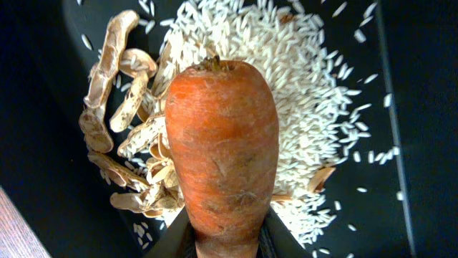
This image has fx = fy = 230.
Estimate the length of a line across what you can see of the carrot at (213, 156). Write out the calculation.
Physical size ≈ 3.1 cm
Edge pixels: (172, 157), (277, 156)
Size in the image = √((277 - 172)² + (157 - 156)²) = 105 px
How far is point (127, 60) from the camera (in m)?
0.112
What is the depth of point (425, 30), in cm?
10.8
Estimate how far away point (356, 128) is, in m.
0.126
